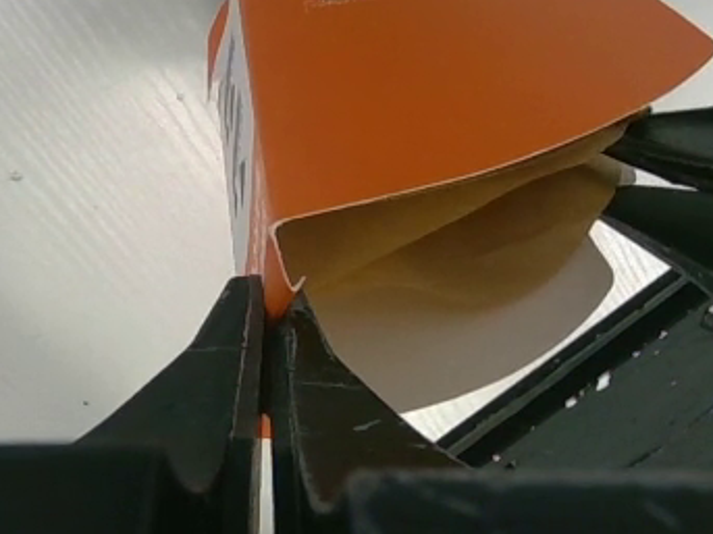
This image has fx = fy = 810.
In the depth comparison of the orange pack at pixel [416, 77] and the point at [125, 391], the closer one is the orange pack at pixel [416, 77].
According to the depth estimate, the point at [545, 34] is 17.8 cm from the camera.
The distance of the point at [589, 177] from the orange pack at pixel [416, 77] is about 8.0 cm.
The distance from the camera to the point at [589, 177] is 21.8 cm.
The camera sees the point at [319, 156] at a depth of 13.3 cm.
